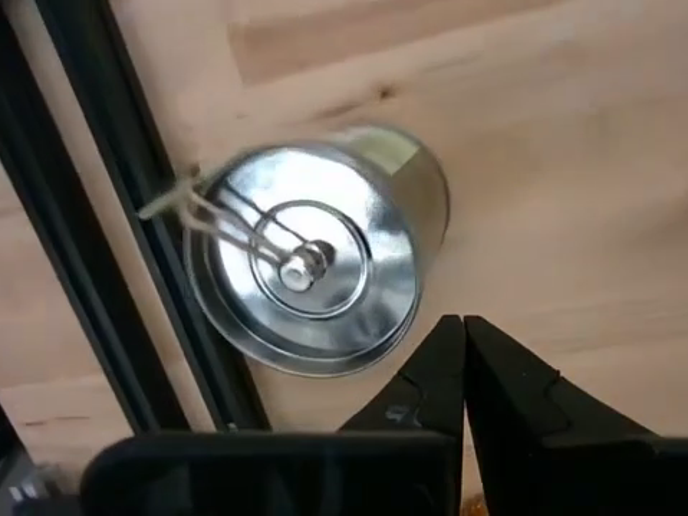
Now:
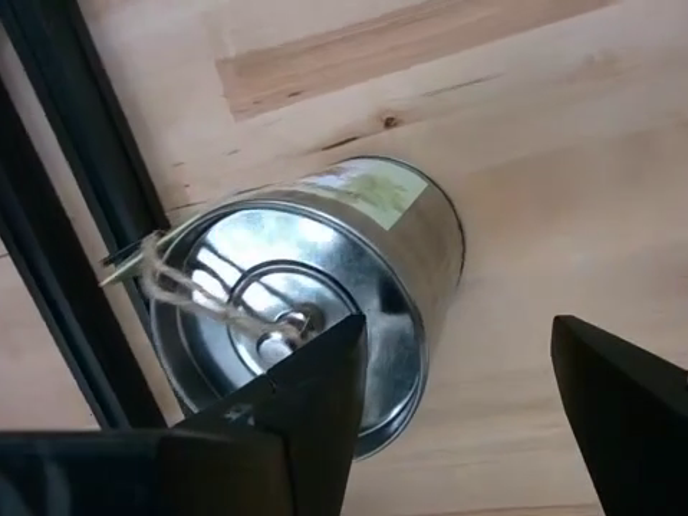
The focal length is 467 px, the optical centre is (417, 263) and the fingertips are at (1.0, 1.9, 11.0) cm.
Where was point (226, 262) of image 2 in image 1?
[246, 203]
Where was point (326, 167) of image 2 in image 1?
[329, 130]
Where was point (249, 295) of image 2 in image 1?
[267, 231]
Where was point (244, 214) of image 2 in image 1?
[270, 156]
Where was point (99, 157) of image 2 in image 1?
[113, 115]
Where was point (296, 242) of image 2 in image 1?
[315, 183]
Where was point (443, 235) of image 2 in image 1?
[432, 192]
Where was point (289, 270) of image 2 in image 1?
[306, 209]
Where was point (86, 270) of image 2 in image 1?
[95, 227]
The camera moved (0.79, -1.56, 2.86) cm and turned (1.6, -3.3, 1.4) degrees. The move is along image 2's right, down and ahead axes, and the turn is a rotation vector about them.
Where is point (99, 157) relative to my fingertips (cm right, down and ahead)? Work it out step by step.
Same point in image 1: (113, 115)
Lens distortion: small
Corrected for the turn = (113, 115) rotated by (-1.6, 3.3, -1.4) degrees = (149, 141)
Shift in x = 149 - 99 = 50 px
Pixels from centre = 149 - 417 = -268 px
Depth = (focal length * move right - pixels from centre * move ahead) / shift = (467 * 0.79 - (-268) * 2.86) / 50 = (368.93 - (-766.48)) / 50 = 1135.41 / 50 = 22.7 cm
Right of the camera: about -15.6 cm
Down from the camera: about -5.2 cm
Offset = (right, down, depth) - fingertips = (-15.6, -5.2, 22.7) - (1.0, 1.9, 11.0) = (-16.6, -7.1, 11.7) cm
Is that point where the fingertips would close? no
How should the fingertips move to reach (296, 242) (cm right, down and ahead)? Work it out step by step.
Same point in image 1: (315, 183)
Lens distortion: small
Corrected for the turn = (315, 183) rotated by (-1.6, 3.3, -1.4) degrees = (342, 199)
Shift in x = 342 - 296 = 46 px
Pixels from centre = 342 - 417 = -75 px
Depth = (focal length * move right - pixels from centre * move ahead) / shift = (467 * 0.79 - (-75) * 2.86) / 46 = (368.93 - (-214.5)) / 46 = 583.43 / 46 = 12.7 cm
Right of the camera = (x - centre x) * depth / focal length = (296 - 417) * 12.7 / 467 = -3.3 cm
Down from the camera = (y - centre y) * depth / focal length = (242 - 263) * 12.7 / 467 = -0.6 cm
Offset = (right, down, depth) - fingertips = (-3.3, -0.6, 12.7) - (1.0, 1.9, 11.0) = (-4.3, -2.5, 1.7) cm
Is that point where the fingertips would close? no
